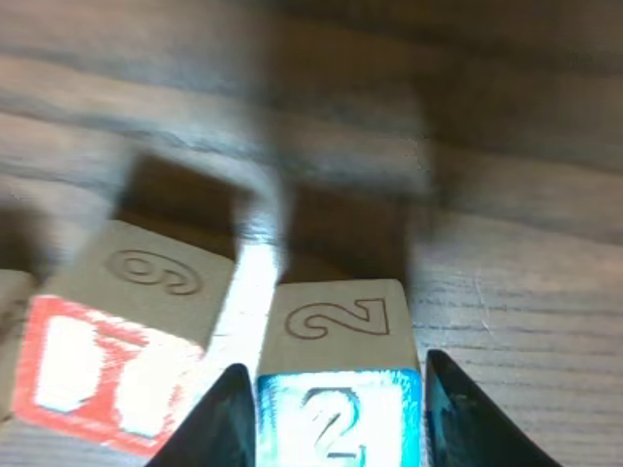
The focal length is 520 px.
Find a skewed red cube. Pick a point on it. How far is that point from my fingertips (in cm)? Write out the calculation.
Where the fingertips would meet: at (321, 401), depth ≈ 9.5 cm
Skewed red cube: at (125, 310), depth ≈ 9.0 cm
Ahead = object depth - fingertip depth = 9.0 - 9.5 = -0.5 cm
Right of the fingertips ≈ -3.4 cm
Down from the fingertips ≈ -1.8 cm
Total distance = sqrt(ahead^2 + right^2 + down^2) = sqrt((-0.5)^2 + (-3.4)^2 + (-1.8)^2) = 3.9 cm
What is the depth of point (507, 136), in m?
0.103
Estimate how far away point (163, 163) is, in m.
0.107
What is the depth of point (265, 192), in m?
0.109
